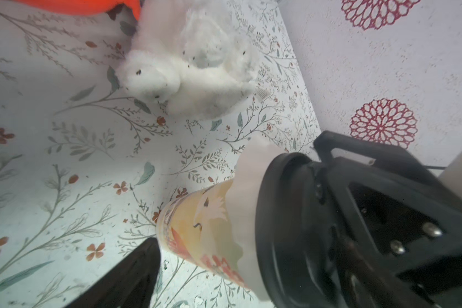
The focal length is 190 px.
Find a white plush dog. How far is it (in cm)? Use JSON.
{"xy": [190, 63], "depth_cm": 17.5}
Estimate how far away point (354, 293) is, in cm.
8.4
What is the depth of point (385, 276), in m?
0.07
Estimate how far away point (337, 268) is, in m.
0.10
